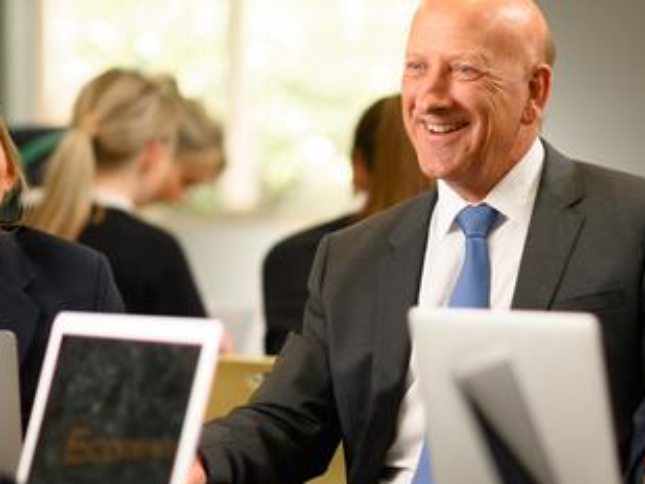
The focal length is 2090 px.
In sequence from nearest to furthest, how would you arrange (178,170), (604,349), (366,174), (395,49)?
(604,349), (366,174), (178,170), (395,49)

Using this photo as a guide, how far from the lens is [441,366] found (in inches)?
98.8

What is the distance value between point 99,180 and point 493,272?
238cm

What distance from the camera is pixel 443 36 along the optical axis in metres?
3.64

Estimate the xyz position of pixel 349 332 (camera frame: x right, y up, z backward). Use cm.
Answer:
(4, -15, -345)

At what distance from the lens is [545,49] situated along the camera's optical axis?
3.75 meters

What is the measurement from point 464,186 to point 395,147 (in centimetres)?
104

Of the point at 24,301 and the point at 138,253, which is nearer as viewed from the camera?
the point at 24,301

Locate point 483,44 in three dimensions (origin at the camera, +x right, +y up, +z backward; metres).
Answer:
(0.28, 0.35, -3.64)

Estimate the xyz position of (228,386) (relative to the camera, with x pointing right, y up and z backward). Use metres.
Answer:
(-0.19, -0.30, -4.31)

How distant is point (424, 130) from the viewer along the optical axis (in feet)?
11.8

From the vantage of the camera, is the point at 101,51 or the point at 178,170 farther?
the point at 101,51

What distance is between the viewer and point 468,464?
8.41ft

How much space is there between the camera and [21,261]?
3.67m

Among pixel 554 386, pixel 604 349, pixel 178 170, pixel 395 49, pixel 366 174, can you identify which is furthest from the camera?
pixel 395 49

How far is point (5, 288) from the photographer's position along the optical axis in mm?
3609

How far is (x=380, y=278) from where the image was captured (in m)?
3.49

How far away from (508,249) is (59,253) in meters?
0.80

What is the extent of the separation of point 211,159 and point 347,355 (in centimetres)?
305

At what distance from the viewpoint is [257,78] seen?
28.2ft

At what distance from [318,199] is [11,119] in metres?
1.59

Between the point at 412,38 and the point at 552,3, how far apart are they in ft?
5.65
